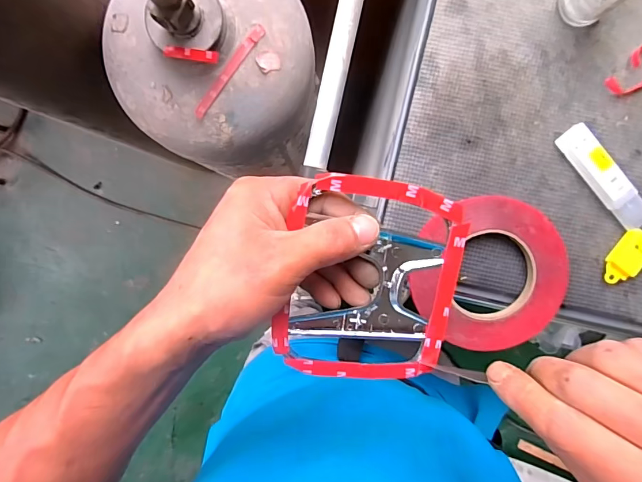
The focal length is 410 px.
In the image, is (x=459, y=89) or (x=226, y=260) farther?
(x=459, y=89)

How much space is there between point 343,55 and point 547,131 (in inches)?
7.81

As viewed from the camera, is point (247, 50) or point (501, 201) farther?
point (247, 50)

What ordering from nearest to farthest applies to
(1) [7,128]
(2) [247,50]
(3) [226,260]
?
(3) [226,260]
(2) [247,50]
(1) [7,128]

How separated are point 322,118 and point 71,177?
1275mm

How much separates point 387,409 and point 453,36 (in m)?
0.342

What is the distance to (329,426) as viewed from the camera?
0.351 metres

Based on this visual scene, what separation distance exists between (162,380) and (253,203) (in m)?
0.114

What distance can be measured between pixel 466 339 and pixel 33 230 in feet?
4.877

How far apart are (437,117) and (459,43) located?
0.219 feet

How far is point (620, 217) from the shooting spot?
36.7 cm

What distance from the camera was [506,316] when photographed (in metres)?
0.368

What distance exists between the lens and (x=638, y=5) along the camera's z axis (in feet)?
1.170

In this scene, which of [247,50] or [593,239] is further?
[247,50]

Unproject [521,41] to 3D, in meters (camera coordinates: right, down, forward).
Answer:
(0.176, -0.175, 0.361)

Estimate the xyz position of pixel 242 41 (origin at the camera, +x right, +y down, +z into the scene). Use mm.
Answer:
(-85, -215, 442)

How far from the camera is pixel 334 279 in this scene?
0.256 meters

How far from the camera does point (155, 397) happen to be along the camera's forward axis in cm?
24.3

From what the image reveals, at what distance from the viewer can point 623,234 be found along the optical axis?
1.217 feet

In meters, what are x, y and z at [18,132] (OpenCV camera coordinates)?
(-0.982, -0.352, 1.327)

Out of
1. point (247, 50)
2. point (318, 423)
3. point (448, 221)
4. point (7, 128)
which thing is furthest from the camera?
point (7, 128)

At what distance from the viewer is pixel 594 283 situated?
37.6 centimetres

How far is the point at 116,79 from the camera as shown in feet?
1.561
